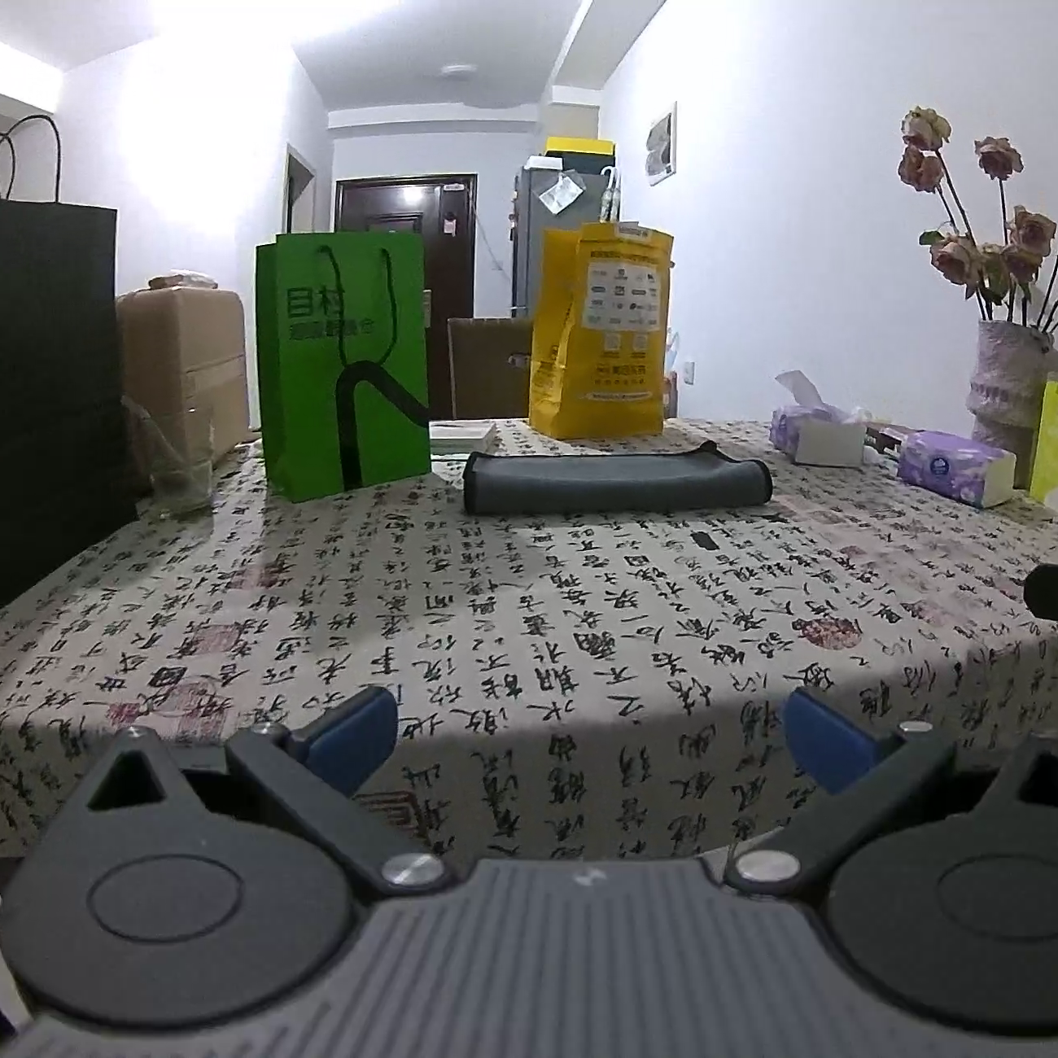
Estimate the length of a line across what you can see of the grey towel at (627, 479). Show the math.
True size ~ 29.8 cm
Edge pixels: (463, 487), (770, 473)
Size in the image = sqrt((770 - 463)**2 + (487 - 473)**2) = 307 px
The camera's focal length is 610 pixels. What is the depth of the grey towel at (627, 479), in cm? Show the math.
Depth = focal length * true size / size in the image = 610 * 29.8 / 307 = 59.2 cm
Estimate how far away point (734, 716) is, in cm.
29.0
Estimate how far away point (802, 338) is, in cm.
150.8
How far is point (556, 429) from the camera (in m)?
0.860
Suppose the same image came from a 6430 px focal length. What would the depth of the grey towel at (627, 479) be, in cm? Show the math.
Depth = focal length * true size / size in the image = 6430 * 29.8 / 307 = 624.1 cm
